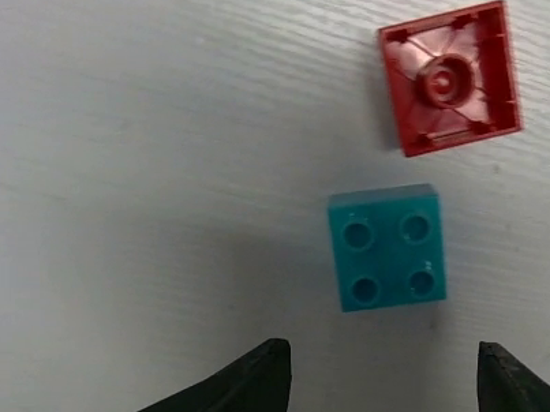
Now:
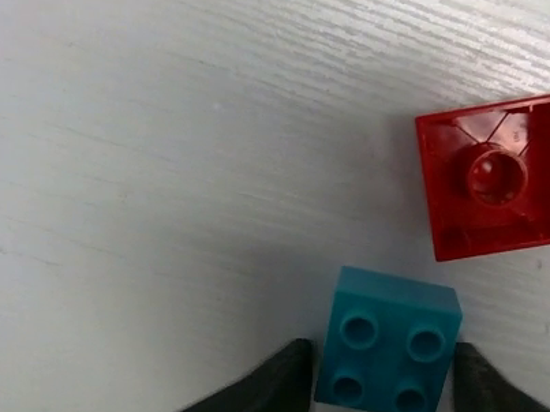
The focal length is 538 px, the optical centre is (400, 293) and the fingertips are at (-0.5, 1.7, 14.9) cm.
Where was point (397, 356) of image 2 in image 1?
[396, 246]
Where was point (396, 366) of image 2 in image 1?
[398, 255]
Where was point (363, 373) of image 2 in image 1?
[373, 270]
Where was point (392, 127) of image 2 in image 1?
[358, 52]
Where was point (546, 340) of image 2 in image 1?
[509, 237]
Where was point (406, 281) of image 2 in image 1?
[386, 189]
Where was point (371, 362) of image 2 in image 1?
[376, 258]
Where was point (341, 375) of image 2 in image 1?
[356, 279]
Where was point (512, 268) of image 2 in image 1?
[473, 173]
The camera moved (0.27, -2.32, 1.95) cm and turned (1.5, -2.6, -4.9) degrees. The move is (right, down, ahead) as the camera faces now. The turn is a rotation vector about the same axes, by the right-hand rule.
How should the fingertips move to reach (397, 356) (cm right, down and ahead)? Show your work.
In image 1: (396, 246)
Lens distortion: small
With the camera's turn undone = (396, 246) rotated by (-1.5, 2.6, 4.9) degrees = (424, 261)
Disparity in y = 261 - 356 = -95 px
Pixels from centre = 261 - 293 = -32 px
Depth = (focal length * move down - pixels from centre * move ahead) / disparity = (538 * (-2.32) - (-32) * 1.95) / (-95) = (-1248.16 - (-62.4)) / (-95) = -1185.76 / (-95) = 12.5 cm
Right of the camera = (x - centre x) * depth / focal length = (397 - 400) * 12.5 / 538 = -0.1 cm
Down from the camera = (y - centre y) * depth / focal length = (356 - 293) * 12.5 / 538 = 1.5 cm
Offset = (right, down, depth) - fingertips = (-0.1, 1.5, 12.5) - (-0.5, 1.7, 14.9) = (0.4, -0.2, -2.4) cm
Would the fingertips close on that exact spot? no
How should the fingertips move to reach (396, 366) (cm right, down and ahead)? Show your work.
In image 1: (398, 255)
Lens distortion: small
With the camera's turn undone = (398, 255) rotated by (-1.5, 2.6, 4.9) degrees = (425, 270)
Disparity in y = 270 - 366 = -96 px
Pixels from centre = 270 - 293 = -23 px
Depth = (focal length * move down - pixels from centre * move ahead) / disparity = (538 * (-2.32) - (-23) * 1.95) / (-96) = (-1248.16 - (-44.85)) / (-96) = -1203.31 / (-96) = 12.5 cm
Right of the camera = (x - centre x) * depth / focal length = (396 - 400) * 12.5 / 538 = -0.1 cm
Down from the camera = (y - centre y) * depth / focal length = (366 - 293) * 12.5 / 538 = 1.7 cm
Offset = (right, down, depth) - fingertips = (-0.1, 1.7, 12.5) - (-0.5, 1.7, 14.9) = (0.4, 0.0, -2.4) cm
Would the fingertips close on that exact spot? maybe
